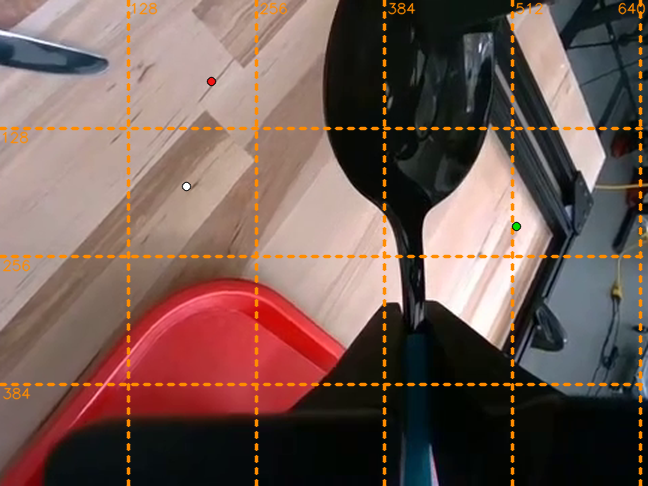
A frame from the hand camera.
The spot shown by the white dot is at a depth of 27.8 cm.
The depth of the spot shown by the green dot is 49.2 cm.
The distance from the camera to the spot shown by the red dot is 28.1 cm.
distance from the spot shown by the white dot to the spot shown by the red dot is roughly 6.8 cm
